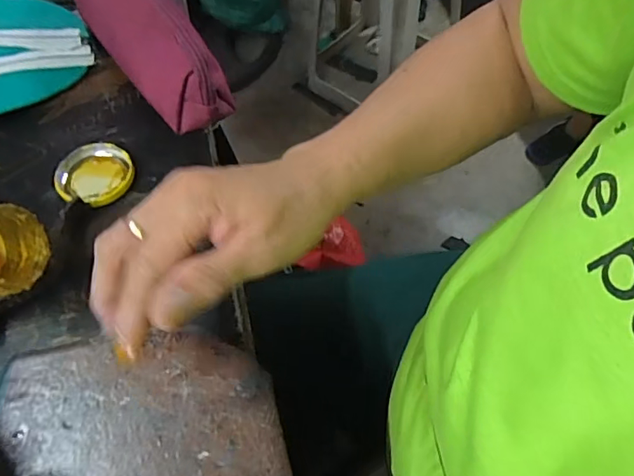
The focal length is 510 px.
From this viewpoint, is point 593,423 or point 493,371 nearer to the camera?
point 593,423

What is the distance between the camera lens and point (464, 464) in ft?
0.919

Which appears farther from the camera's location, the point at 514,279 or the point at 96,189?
the point at 96,189

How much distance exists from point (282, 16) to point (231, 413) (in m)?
1.483

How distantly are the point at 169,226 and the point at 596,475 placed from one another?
0.210 m

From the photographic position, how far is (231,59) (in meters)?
1.513

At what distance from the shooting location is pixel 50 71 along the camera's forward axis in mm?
476

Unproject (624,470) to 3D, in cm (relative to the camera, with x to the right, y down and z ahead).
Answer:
(11.7, 8.8, 18.9)

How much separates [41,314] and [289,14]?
1.428 m

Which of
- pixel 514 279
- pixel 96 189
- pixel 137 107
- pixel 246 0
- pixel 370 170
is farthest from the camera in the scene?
pixel 246 0

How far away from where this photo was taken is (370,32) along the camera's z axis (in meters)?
1.535

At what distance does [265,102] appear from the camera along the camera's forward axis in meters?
1.515

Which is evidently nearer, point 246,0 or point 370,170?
point 370,170

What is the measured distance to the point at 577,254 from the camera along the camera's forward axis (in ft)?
0.689

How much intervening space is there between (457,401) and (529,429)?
2.10 inches

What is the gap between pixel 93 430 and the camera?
299 mm

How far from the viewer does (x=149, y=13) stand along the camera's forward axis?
41.6 centimetres

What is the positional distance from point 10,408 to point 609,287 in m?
0.329

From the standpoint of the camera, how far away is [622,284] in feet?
0.617

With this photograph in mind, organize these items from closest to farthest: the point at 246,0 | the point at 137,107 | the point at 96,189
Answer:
the point at 96,189
the point at 137,107
the point at 246,0

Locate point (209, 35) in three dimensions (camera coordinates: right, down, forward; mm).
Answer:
(-317, -597, 1506)

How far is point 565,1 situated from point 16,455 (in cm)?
39.2

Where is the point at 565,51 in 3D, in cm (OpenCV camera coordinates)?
(13.3, -9.9, 26.8)
